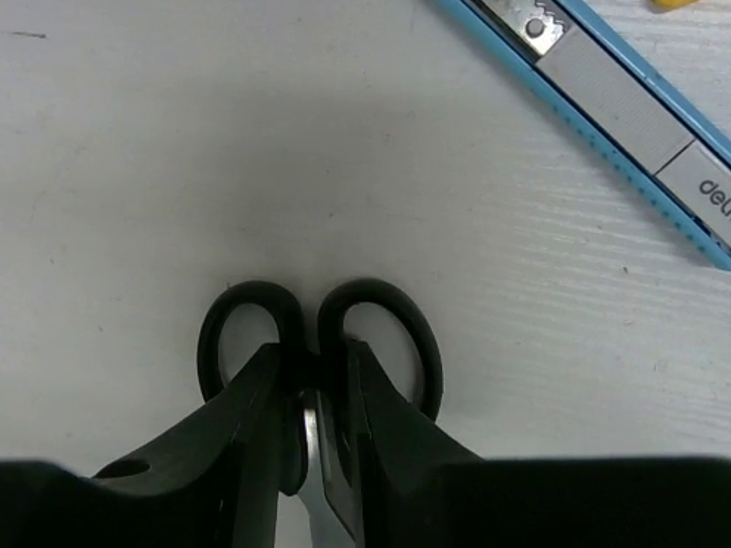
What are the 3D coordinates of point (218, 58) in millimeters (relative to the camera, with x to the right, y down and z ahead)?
(-35, -51, 136)

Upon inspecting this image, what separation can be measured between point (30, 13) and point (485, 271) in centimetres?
12.9

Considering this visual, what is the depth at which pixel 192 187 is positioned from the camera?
14.6cm

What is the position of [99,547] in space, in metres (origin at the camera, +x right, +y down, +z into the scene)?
(-0.018, 0.018, 0.038)

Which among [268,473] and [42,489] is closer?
[42,489]

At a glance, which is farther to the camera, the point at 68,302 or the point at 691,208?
the point at 68,302

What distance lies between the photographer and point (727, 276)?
131 millimetres

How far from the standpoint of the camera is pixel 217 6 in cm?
13.2

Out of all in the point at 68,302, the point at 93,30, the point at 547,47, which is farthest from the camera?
the point at 68,302

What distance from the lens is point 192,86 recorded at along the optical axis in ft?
0.455

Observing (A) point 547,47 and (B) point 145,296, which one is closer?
(A) point 547,47

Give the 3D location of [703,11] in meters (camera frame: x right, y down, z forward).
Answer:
(0.066, -0.052, 0.117)

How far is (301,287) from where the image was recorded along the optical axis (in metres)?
0.149

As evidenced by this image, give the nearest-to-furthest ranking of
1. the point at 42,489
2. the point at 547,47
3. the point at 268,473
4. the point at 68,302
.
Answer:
the point at 42,489 → the point at 268,473 → the point at 547,47 → the point at 68,302

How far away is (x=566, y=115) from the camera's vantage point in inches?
4.78

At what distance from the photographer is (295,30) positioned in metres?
0.131

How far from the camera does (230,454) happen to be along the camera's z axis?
7.9 centimetres

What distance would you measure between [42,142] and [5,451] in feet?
0.345

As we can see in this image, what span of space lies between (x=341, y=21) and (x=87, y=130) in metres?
0.071

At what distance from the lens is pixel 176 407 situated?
0.167 metres

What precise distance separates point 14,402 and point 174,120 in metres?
0.108

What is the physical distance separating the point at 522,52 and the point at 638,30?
0.078 feet

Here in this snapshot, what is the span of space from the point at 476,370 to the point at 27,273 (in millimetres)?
129
